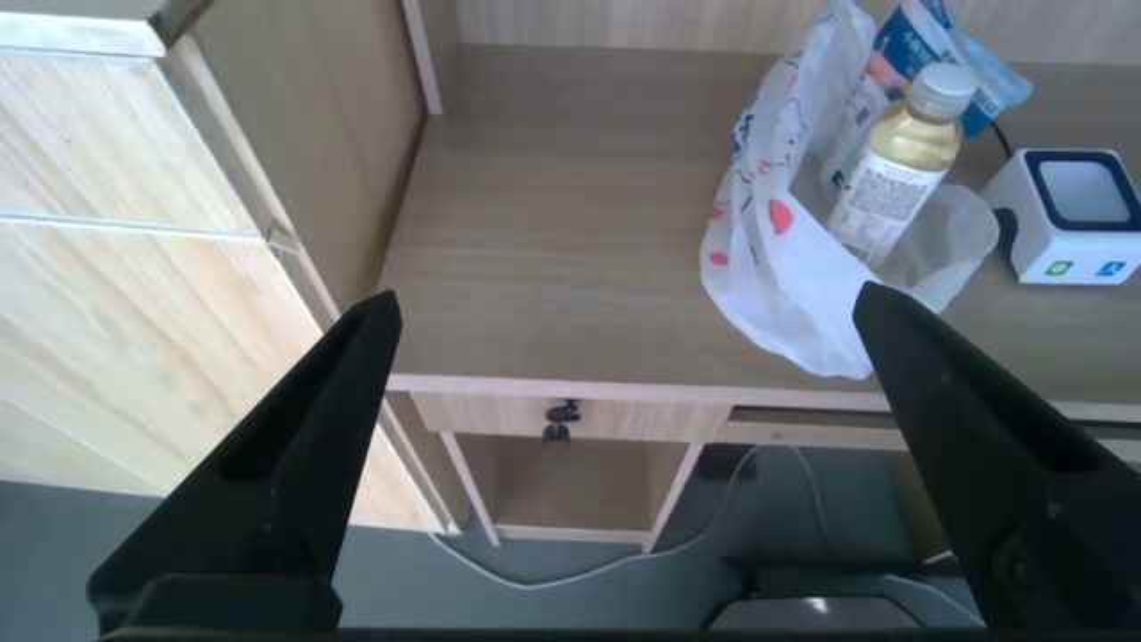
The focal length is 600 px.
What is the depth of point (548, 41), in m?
0.710
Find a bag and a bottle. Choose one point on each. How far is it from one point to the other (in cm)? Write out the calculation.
Bag: at (781, 275), depth ≈ 45.6 cm
Bottle: at (910, 152), depth ≈ 43.2 cm
Difference in the image plane ≈ 12.3 cm
Depth difference = 45.6 - 43.2 = 2.4 cm
Straight-line distance = √(difference in the image plane² + depth difference²) = √(12.3² + 2.4²) = 12.5 cm
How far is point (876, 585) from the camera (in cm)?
101.9
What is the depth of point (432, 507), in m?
0.891
